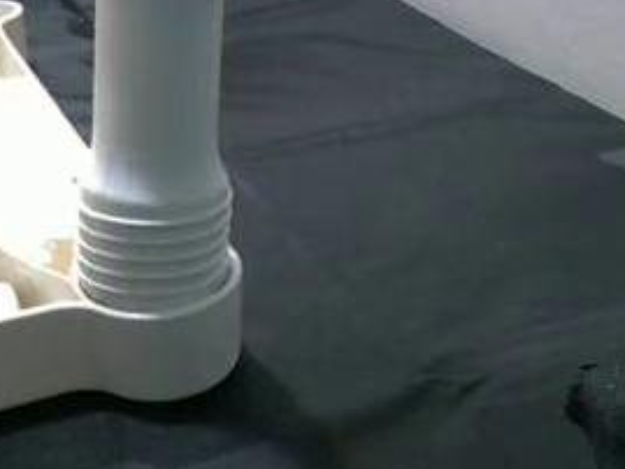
1. what's the gap in depth from the point at column 584, row 326 to the point at column 591, row 135
Approximately 144 mm.
2. what's the gap in depth from the point at column 175, row 298 to the point at column 528, row 293
Approximately 78 mm.
3. what's the gap in depth from the socket at pixel column 170, row 354 to the point at column 496, row 114
Approximately 217 mm.
